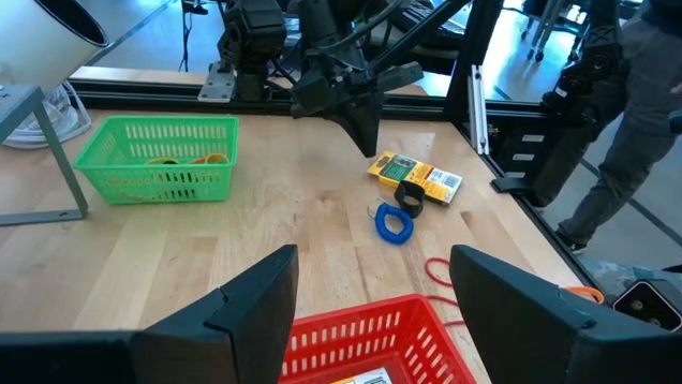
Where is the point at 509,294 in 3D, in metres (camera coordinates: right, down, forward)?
(0.037, 0.022, 0.075)

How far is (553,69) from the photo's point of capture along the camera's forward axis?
376.5cm

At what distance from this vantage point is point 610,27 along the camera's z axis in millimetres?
597

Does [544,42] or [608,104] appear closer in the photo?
[608,104]

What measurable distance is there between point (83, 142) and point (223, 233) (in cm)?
27.5

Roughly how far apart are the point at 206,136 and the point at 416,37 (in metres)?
0.351

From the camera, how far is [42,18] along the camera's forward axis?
362mm

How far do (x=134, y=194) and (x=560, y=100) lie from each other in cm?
73.0

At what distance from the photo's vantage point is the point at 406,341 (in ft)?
0.847

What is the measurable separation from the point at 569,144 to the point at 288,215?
615 mm

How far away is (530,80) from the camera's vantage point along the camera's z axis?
11.197 ft

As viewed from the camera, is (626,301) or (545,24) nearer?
(626,301)

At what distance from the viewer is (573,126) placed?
67.6cm

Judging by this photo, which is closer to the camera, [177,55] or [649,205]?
[649,205]

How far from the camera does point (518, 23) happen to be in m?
4.374

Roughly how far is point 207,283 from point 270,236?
8.0 cm

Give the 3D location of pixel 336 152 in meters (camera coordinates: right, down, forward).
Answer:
(-0.007, -0.057, 0.513)

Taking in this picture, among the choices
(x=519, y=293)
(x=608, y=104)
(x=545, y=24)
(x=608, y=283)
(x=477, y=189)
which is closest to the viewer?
(x=519, y=293)

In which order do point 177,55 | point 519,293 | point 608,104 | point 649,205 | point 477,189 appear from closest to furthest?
point 519,293, point 477,189, point 608,104, point 649,205, point 177,55

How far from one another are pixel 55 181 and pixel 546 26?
4.488m

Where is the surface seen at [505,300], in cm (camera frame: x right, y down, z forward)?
(3.6, 2.4, 7.6)

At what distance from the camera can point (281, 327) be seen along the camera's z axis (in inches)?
3.39

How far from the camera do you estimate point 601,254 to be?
62.51 inches
